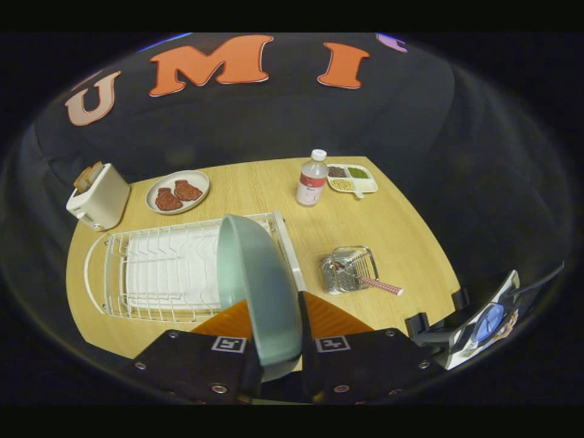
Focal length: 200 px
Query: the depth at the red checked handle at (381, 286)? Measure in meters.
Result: 0.298 meters.
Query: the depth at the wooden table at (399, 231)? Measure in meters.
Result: 0.491 meters.
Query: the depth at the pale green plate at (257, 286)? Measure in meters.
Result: 0.093 meters.
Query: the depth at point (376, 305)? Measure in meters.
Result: 0.362 meters.
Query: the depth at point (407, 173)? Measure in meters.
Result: 0.852 meters.
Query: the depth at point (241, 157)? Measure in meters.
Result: 0.629 meters.
